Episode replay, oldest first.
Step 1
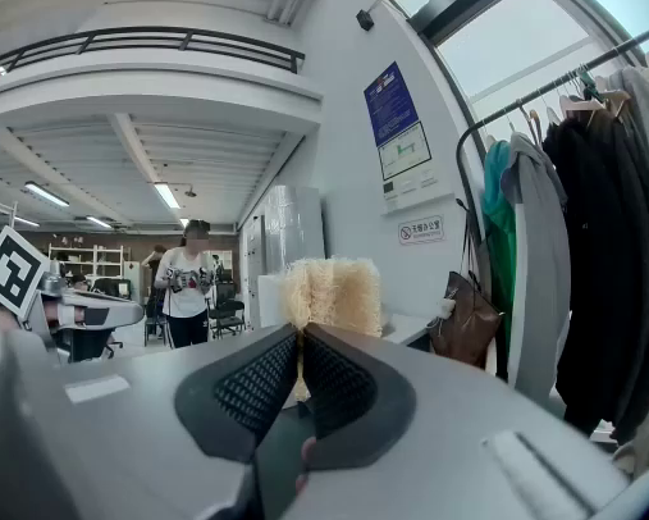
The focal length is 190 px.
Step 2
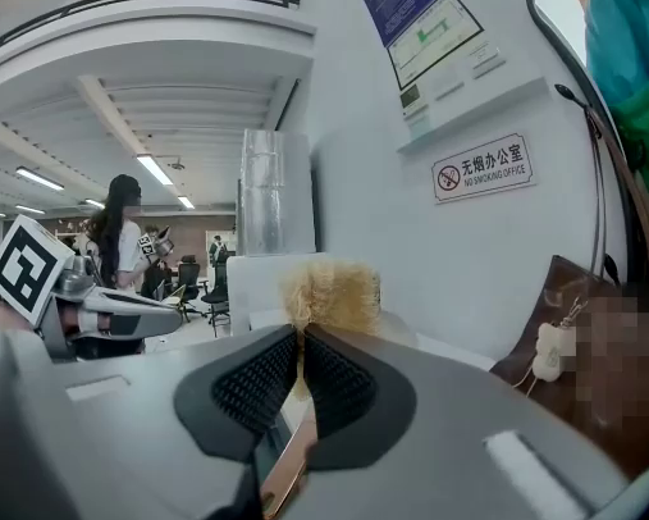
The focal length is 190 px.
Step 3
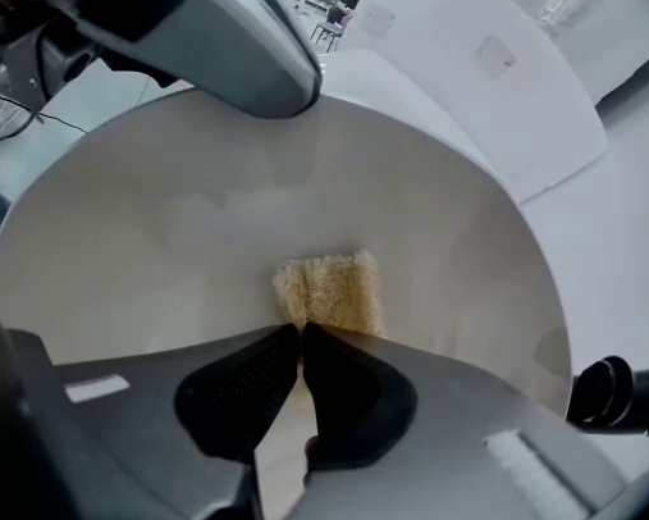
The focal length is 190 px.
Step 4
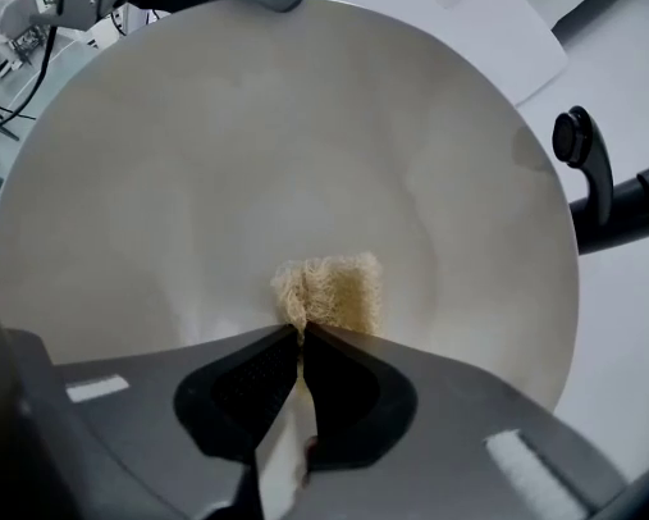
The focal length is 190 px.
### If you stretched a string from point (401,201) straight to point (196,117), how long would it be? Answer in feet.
About 0.5 ft.

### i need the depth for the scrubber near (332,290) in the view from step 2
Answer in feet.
0.4 ft from the camera.

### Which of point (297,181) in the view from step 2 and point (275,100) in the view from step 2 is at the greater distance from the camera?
Point (275,100) in the view from step 2 is further.

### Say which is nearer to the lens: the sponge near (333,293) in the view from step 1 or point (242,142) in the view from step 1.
The closer one is the sponge near (333,293) in the view from step 1.

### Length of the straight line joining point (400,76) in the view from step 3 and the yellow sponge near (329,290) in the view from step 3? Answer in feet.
About 1.2 ft apart.

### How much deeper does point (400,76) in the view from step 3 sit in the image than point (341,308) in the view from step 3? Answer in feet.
Roughly 0.4 ft farther from the camera.

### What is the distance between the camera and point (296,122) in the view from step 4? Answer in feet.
0.3 ft from the camera.

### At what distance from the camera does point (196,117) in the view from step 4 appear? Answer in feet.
Maybe 0.3 ft.

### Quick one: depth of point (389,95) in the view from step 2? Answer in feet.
That's 1.6 ft.

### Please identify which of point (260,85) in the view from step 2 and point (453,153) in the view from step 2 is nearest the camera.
Point (453,153) in the view from step 2, I think.

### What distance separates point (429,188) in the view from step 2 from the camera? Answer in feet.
About 1.6 ft.

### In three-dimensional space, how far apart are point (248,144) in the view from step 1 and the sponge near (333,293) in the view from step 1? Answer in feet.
Around 8.6 ft.

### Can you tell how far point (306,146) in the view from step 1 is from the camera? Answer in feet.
Point (306,146) in the view from step 1 sits about 5.9 ft away.

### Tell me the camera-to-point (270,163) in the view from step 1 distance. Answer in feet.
About 8.3 ft.

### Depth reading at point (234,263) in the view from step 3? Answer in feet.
Point (234,263) in the view from step 3 sits about 0.3 ft away.

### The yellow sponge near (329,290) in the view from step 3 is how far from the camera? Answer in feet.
Depth: 0.4 ft.

